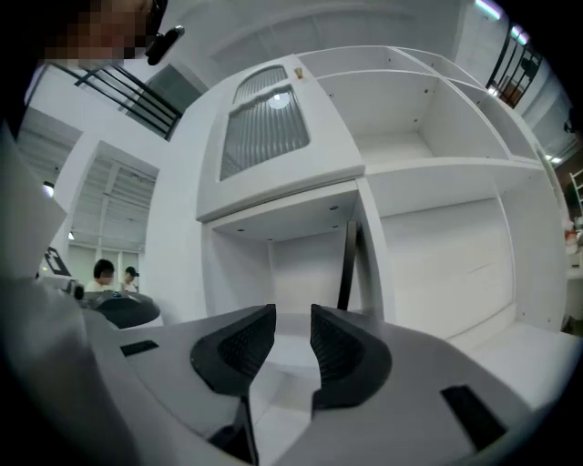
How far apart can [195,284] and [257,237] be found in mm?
425

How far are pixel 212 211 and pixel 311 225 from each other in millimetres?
203

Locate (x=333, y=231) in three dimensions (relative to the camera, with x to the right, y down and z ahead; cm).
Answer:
(12.5, -1.4, 39.4)

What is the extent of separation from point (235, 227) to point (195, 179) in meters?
0.630

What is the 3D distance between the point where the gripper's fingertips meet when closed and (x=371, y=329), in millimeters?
69

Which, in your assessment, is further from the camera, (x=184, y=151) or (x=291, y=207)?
(x=184, y=151)

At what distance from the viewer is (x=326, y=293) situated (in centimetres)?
37.7

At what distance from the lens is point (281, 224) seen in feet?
0.909

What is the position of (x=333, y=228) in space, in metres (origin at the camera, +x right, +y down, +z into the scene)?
(0.114, -0.020, 0.360)

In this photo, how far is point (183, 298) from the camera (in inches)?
21.22

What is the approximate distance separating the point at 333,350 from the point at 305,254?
0.351 m

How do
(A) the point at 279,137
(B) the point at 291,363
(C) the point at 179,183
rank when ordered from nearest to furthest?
(B) the point at 291,363 < (A) the point at 279,137 < (C) the point at 179,183

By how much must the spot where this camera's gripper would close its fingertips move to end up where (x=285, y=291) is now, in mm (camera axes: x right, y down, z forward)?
(-11, 125, 317)

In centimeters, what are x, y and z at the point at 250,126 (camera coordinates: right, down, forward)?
(-9.3, -24.7, 25.5)

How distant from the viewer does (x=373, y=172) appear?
0.159 meters

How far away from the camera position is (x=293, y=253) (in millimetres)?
431

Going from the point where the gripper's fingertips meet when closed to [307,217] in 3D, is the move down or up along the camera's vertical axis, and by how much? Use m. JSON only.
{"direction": "up", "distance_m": 0.089}

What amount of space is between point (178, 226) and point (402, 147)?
108.1cm

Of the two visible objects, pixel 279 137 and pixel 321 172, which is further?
pixel 279 137

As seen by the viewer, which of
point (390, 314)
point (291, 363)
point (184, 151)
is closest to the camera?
point (390, 314)

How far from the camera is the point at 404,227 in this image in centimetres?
34.2

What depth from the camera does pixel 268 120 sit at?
23.8 cm

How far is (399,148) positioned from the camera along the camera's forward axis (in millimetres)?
368

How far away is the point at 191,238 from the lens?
55.9cm

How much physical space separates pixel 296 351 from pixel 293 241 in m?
0.303

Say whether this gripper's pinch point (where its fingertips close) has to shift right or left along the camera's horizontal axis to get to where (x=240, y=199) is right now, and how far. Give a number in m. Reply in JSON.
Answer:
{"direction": "left", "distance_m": 0.072}

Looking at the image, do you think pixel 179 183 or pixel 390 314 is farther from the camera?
pixel 179 183
